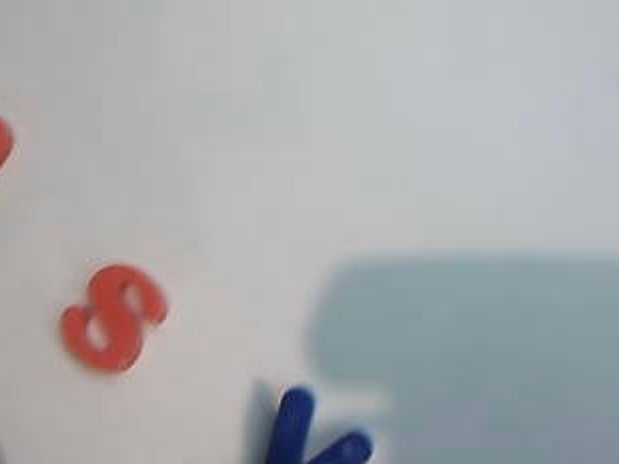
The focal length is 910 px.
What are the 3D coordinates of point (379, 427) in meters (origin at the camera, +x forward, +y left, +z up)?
(0.207, -0.015, -0.043)

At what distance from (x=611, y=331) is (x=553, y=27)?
7.5 cm

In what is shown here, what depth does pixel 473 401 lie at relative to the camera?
0.681ft

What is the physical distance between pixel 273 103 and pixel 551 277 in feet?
0.255

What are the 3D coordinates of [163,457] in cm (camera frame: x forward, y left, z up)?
(20.9, 3.3, -5.0)

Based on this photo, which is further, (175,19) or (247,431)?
(175,19)

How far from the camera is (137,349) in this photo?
21.2cm

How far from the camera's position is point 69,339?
21.2cm

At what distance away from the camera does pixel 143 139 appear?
225mm

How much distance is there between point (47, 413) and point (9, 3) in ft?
0.350

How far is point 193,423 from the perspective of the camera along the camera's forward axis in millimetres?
210

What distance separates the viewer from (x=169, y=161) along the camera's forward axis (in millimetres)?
224

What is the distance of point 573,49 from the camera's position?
0.223 meters

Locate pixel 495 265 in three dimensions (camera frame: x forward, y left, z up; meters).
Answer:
(0.213, -0.043, -0.007)

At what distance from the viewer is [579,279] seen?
0.694 ft

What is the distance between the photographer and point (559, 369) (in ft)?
0.682

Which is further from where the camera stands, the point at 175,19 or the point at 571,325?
the point at 175,19

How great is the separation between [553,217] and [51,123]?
0.411 ft

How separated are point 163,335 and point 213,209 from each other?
32 mm

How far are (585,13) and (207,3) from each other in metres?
0.096
